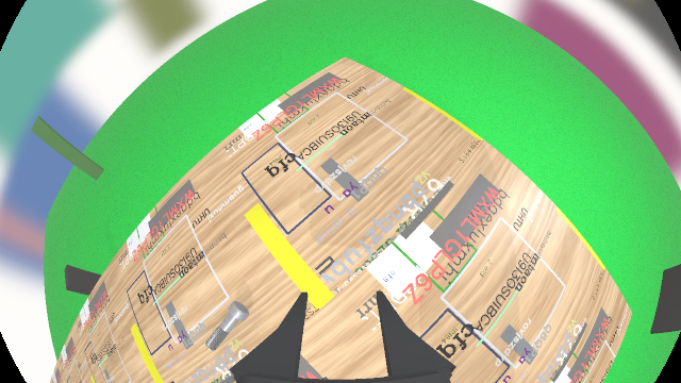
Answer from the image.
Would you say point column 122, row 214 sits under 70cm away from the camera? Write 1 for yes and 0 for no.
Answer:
0
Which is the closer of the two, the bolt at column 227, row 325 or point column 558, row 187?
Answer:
the bolt at column 227, row 325
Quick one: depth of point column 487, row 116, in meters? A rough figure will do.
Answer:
about 1.37m
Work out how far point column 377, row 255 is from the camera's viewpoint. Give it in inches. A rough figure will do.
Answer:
about 7in
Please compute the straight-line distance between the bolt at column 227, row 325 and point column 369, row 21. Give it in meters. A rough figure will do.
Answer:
about 2.91m
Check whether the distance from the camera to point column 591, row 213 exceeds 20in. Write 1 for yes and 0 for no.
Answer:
1
